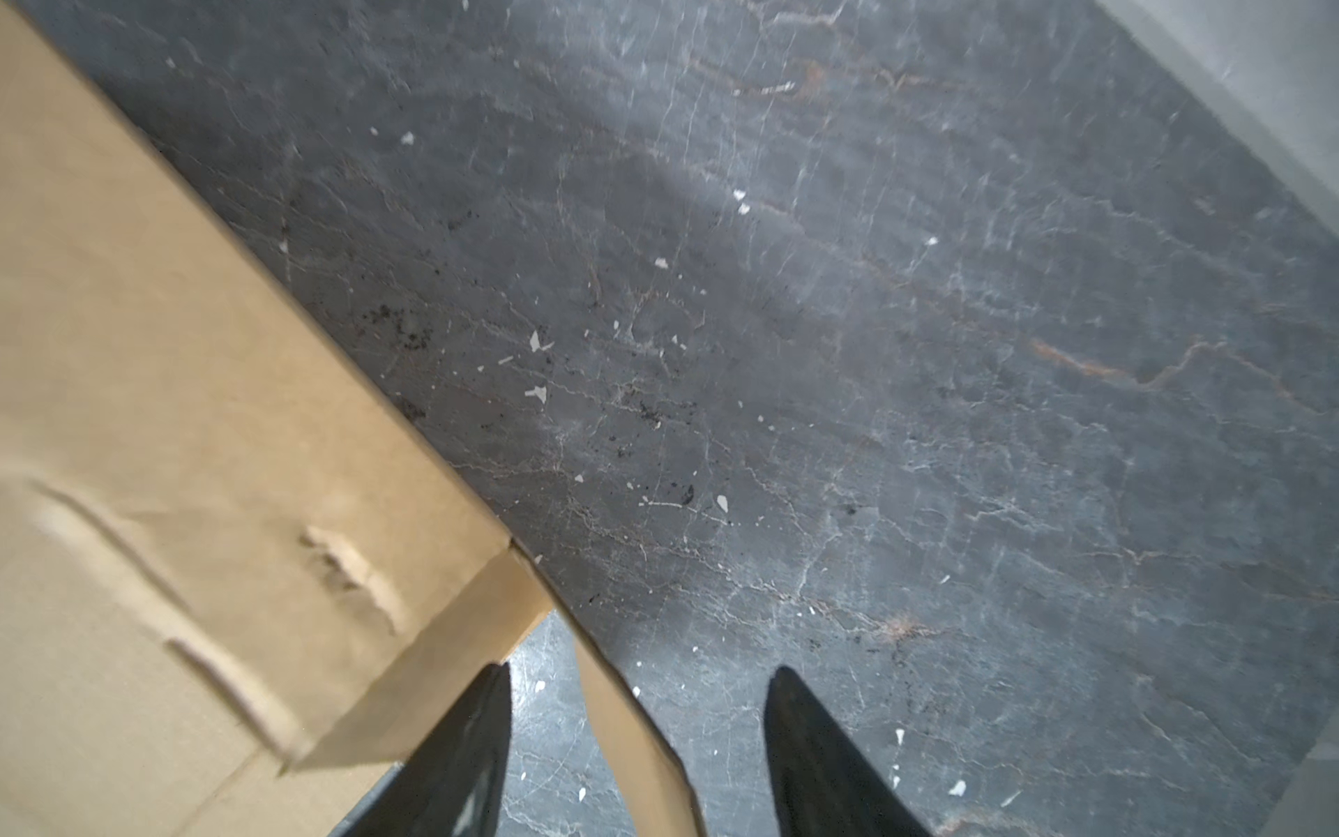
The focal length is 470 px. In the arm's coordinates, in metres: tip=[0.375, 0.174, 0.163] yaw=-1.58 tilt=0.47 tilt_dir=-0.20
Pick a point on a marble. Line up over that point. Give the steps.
Marble: pixel (923, 443)
Where the gripper would land: (607, 522)
Offset right in the image ~ 0.176 m
Offset up in the image ~ 0.038 m
Image right, in the arm's axes = (cos(yaw), sin(yaw)) = (cos(-1.58), sin(-1.58)) = (-0.009, -1.000)
Image up, in the arm's axes = (-sin(yaw), cos(yaw)) = (1.000, -0.009)
Move = offset right * image right + offset up * image up = 0.176 * (-0.009, -1.000) + 0.038 * (1.000, -0.009) = (0.036, -0.176) m
Target = tip + move = (0.375, 0.174) + (0.036, -0.176) = (0.411, -0.002) m
Length of the move = sqrt(0.036**2 + (-0.176)**2) = 0.180 m
Lined up to begin with (within 0.02 m)? 0.180 >= 0.02, so no
